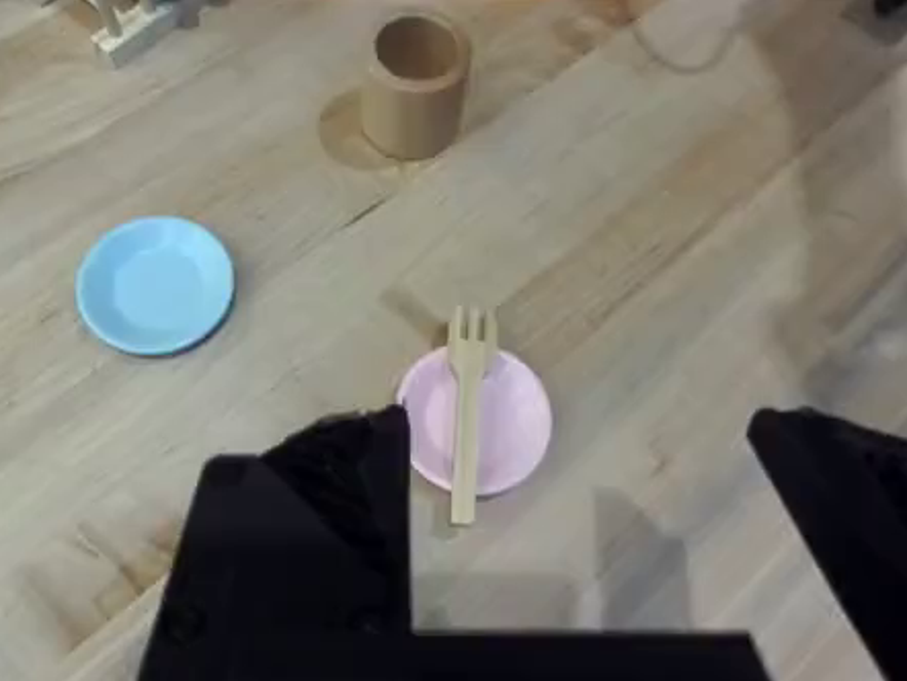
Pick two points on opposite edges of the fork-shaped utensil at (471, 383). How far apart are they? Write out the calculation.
Real span ≈ 11.1 cm
Opposite edges: (471, 308), (471, 522)
Span in the image = 522 − 308 = 214 px
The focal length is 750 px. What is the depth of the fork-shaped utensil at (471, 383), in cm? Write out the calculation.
Distance from the camera = focal length × real span ÷ span in the image = 750 × 11.1 ÷ 214 = 38.9 cm
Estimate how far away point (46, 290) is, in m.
0.392
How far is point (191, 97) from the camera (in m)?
0.442
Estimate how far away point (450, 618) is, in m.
0.350
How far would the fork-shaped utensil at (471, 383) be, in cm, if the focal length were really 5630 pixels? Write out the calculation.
Distance from the camera = focal length × real span ÷ span in the image = 5630 × 11.1 ÷ 214 = 292.0 cm
